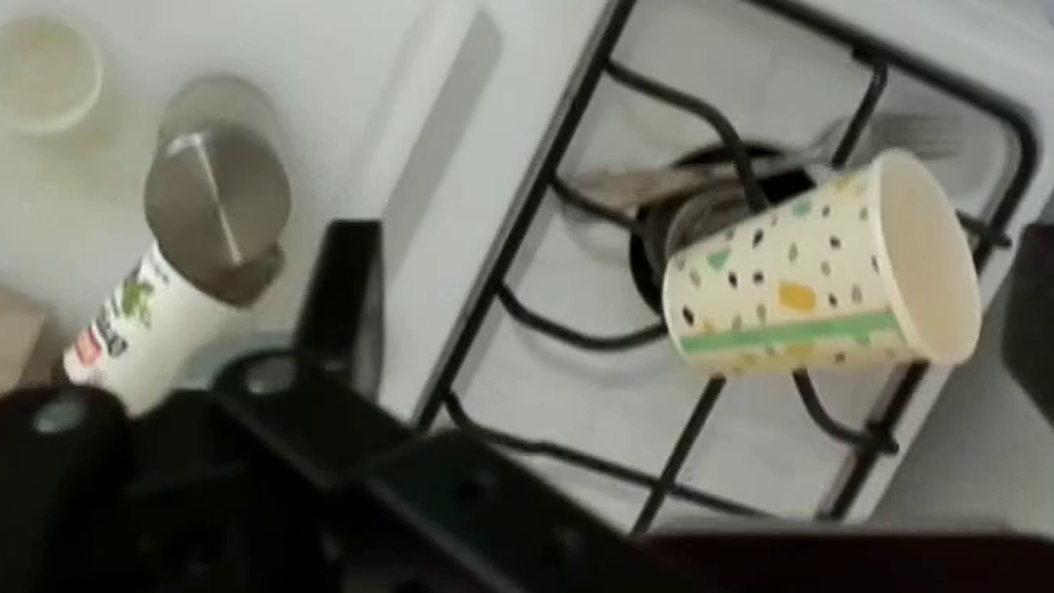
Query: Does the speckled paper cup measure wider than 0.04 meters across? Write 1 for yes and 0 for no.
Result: 1
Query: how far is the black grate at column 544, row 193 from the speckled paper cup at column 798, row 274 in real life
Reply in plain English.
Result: Best guess: 0.120 meters.
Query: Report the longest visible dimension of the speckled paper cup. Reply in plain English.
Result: Around 0.128 meters long.
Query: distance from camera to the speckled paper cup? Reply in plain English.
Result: About 0.461 meters from the camera.
